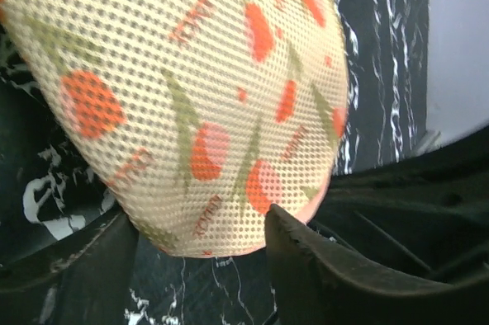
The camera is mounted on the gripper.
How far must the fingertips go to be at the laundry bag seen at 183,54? About 2.5 in straight-line.
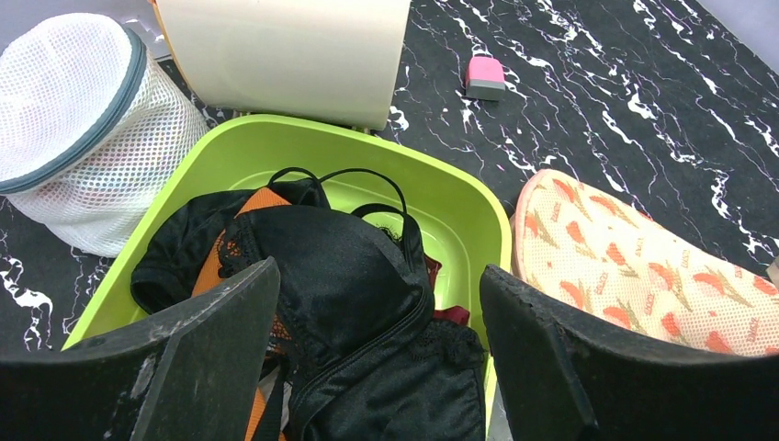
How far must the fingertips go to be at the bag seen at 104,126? About 9.0 in straight-line.
